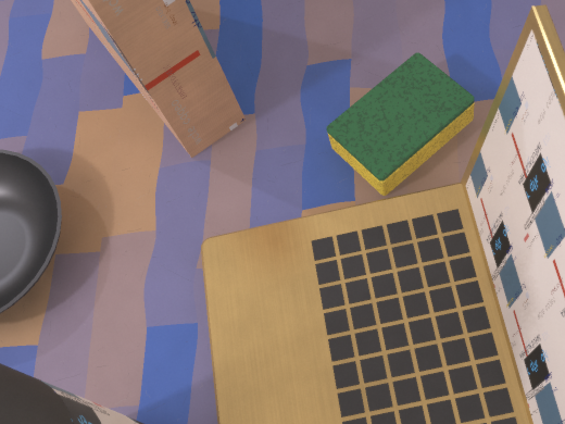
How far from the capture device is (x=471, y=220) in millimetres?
522

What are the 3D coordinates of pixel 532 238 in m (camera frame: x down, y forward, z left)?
(0.015, 0.409, -0.144)

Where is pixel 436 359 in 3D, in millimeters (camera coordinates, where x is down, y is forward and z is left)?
(99, 485, -104)

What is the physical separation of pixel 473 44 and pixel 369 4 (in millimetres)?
101

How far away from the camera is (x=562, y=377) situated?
0.392 m

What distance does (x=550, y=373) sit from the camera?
409 mm

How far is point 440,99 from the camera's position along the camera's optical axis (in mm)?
548

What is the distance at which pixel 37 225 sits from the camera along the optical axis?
605 mm

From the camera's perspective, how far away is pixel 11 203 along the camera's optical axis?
24.42 inches

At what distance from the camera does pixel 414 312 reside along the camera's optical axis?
1.644 ft

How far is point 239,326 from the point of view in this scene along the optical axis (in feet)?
1.723

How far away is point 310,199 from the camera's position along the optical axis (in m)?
0.570

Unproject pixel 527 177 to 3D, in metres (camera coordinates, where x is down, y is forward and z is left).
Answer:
(-0.020, 0.405, -0.140)
